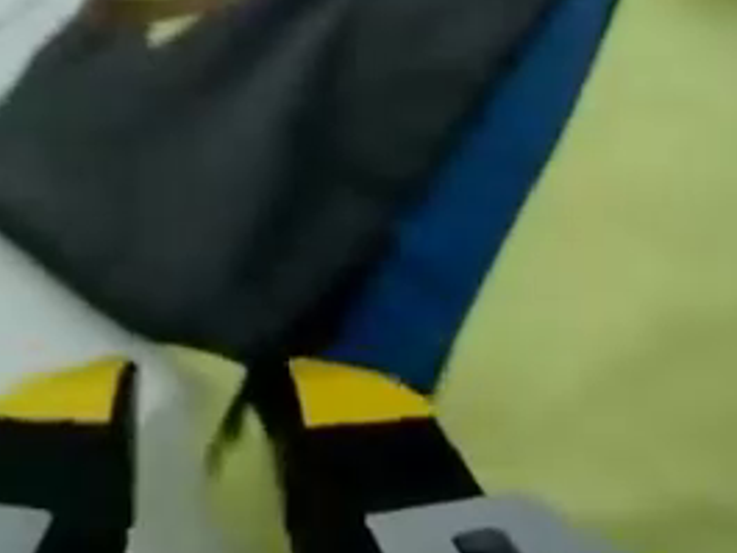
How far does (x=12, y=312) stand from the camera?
0.144m

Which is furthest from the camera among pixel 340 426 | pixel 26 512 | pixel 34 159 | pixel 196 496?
pixel 34 159

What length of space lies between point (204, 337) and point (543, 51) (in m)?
0.161

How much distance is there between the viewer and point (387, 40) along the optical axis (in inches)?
8.22

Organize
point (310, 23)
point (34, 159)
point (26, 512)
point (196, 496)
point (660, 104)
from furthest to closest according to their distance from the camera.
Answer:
point (310, 23)
point (660, 104)
point (34, 159)
point (196, 496)
point (26, 512)

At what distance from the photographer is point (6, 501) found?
0.219 ft

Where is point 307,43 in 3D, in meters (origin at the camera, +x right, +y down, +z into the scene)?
(-0.021, -0.087, 0.208)

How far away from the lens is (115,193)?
16.3 cm

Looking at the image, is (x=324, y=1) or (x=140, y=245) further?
(x=324, y=1)

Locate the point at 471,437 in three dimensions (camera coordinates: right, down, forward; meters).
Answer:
(0.025, 0.037, 0.131)

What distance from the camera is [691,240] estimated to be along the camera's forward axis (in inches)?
6.36

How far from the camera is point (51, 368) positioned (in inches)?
5.33

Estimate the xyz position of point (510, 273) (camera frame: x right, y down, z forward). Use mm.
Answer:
(38, 1, 156)

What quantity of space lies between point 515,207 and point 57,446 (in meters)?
0.132

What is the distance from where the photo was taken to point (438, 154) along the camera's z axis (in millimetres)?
174

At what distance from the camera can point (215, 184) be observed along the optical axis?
165 mm

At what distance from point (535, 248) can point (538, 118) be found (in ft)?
0.170

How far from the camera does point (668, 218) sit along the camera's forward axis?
166 millimetres

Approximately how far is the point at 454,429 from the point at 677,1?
23.0 cm

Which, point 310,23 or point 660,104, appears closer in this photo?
point 660,104

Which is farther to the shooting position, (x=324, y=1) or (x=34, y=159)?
(x=324, y=1)

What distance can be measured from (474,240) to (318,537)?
0.098 m

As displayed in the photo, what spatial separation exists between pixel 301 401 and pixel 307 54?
0.145 metres
